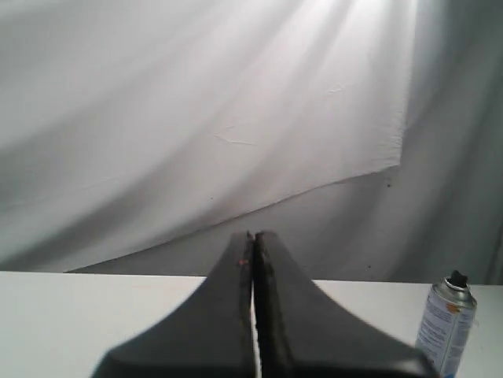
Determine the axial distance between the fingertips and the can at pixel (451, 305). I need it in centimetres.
25.8 centimetres ahead.

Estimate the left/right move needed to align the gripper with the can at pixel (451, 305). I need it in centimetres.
Close to 22.4 centimetres right.

